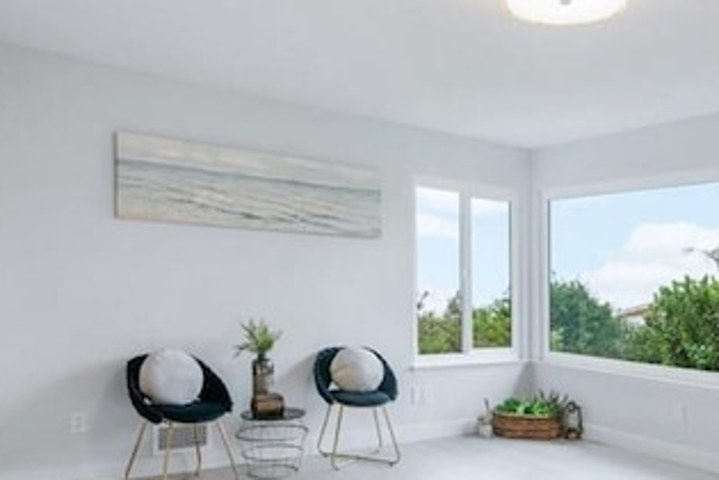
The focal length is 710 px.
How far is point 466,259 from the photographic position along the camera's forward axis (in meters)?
5.78

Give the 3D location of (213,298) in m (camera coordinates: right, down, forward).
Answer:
(-0.90, 0.38, 4.64)

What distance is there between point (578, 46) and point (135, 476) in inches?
136

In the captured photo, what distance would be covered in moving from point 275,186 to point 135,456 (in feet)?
6.19

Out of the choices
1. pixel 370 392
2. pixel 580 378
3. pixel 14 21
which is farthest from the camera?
pixel 580 378

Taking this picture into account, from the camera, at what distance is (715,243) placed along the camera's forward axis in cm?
465

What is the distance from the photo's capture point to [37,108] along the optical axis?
167 inches

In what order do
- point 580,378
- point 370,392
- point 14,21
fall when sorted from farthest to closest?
point 580,378 > point 370,392 > point 14,21

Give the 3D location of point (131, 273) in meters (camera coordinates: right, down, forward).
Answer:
(-1.32, 0.22, 4.42)

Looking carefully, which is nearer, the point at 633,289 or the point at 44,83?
the point at 44,83

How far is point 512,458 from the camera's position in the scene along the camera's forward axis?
15.3ft

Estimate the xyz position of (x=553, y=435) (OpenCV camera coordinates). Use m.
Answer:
(1.51, 1.52, 5.23)

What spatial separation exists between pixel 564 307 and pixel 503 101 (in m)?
2.00

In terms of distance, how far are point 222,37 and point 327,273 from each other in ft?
5.96

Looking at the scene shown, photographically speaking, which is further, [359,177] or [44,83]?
[359,177]

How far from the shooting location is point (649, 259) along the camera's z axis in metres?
5.11

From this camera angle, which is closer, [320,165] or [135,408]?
[135,408]

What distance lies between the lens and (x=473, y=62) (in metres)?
3.94

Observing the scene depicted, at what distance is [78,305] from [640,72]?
3.42 m

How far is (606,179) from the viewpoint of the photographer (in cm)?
538

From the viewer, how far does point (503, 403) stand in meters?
5.62

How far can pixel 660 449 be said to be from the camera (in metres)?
4.64

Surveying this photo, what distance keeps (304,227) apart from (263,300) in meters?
0.57
